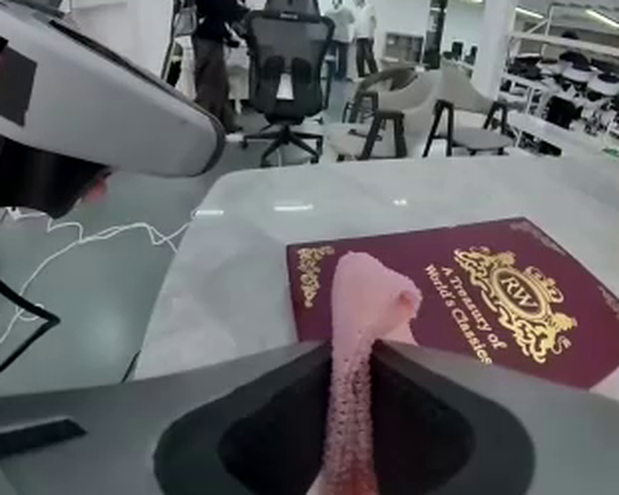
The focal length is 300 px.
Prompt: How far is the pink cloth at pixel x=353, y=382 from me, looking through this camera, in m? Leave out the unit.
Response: 0.093

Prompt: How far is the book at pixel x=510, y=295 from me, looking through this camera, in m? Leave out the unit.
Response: 0.173

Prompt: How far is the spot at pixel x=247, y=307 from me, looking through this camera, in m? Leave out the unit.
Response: 0.231

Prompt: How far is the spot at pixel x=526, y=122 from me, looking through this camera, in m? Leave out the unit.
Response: 2.352

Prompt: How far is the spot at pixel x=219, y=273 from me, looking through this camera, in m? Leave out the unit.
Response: 0.257

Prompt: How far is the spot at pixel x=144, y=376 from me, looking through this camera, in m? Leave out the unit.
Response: 0.185

